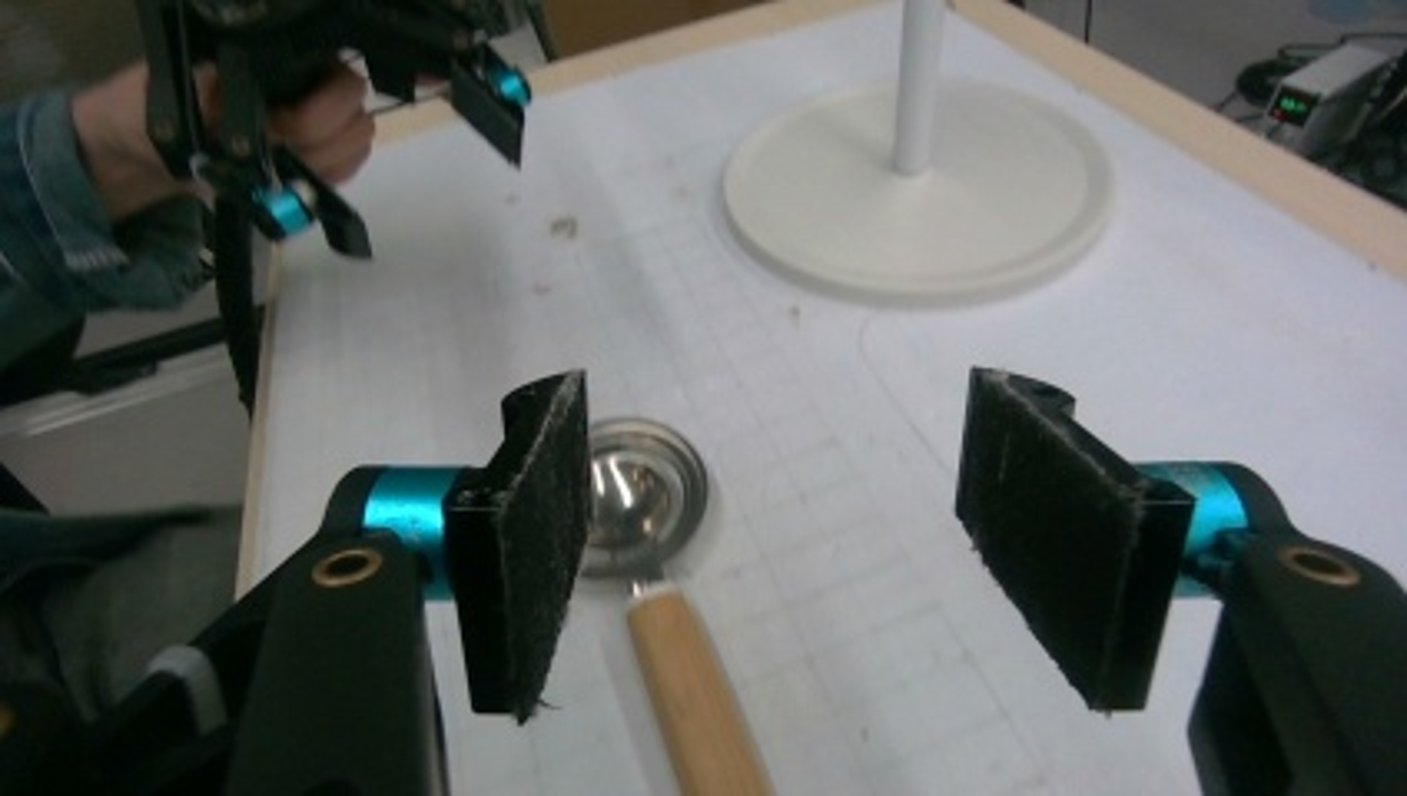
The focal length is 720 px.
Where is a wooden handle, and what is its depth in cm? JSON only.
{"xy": [715, 757], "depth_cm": 20.6}
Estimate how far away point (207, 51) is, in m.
0.258
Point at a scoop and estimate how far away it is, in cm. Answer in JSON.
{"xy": [648, 465], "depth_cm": 28.9}
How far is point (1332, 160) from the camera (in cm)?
132.1
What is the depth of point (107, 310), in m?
0.386
